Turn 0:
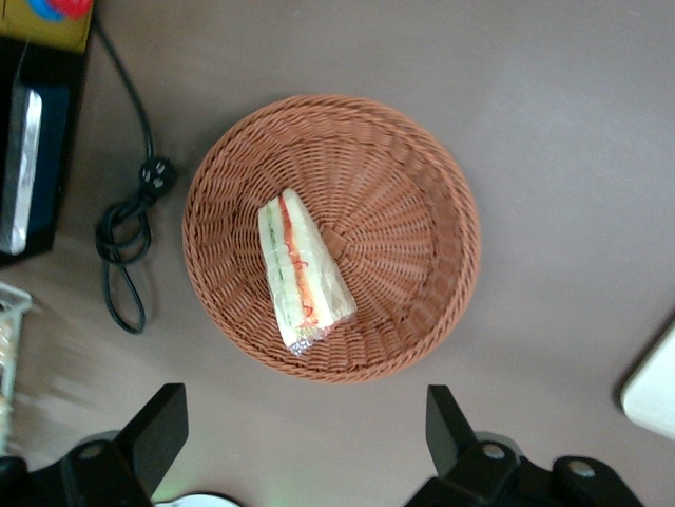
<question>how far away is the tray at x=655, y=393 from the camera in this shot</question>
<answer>458 mm</answer>
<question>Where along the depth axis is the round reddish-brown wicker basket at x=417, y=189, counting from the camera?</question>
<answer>411 mm</answer>
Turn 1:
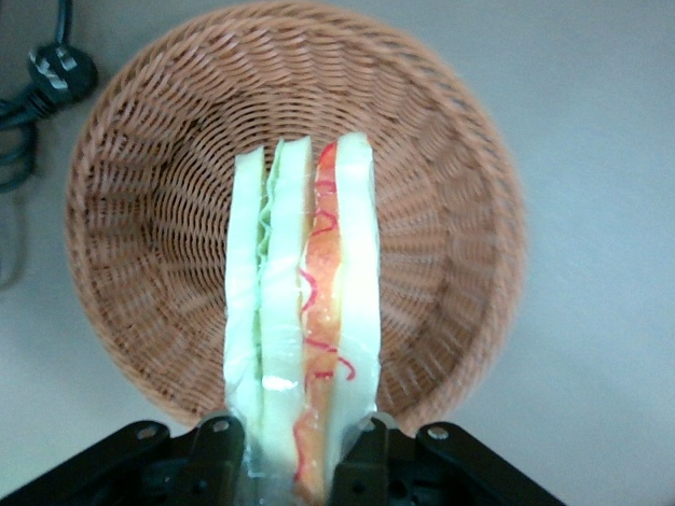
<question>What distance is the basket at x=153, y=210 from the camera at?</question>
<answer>306 mm</answer>
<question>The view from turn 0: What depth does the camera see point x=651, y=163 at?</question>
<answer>390 mm</answer>
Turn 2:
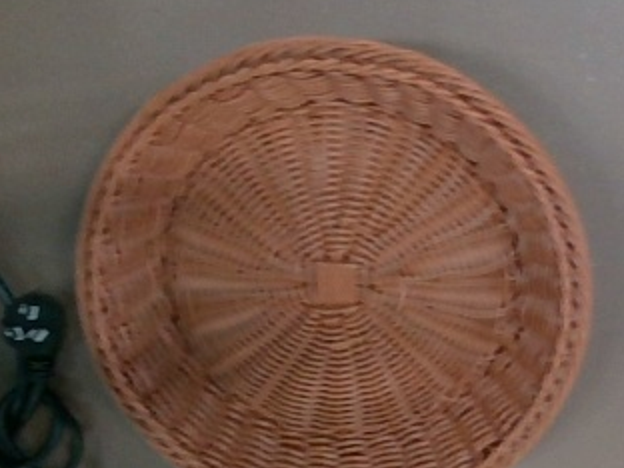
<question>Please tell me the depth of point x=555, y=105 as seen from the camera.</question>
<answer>445 mm</answer>
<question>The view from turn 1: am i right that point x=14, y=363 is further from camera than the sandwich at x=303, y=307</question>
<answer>yes</answer>
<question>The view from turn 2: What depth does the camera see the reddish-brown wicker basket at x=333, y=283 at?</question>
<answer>473 mm</answer>
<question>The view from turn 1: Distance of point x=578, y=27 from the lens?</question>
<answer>258 mm</answer>
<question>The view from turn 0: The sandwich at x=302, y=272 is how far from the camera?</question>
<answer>364 mm</answer>
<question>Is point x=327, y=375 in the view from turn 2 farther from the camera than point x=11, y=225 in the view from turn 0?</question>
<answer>yes</answer>
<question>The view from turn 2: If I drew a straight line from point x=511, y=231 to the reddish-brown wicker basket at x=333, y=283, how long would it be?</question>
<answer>112 mm</answer>
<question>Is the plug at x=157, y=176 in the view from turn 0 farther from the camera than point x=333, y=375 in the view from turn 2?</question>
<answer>no</answer>
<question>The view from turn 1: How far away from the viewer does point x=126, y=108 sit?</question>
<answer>253 mm</answer>
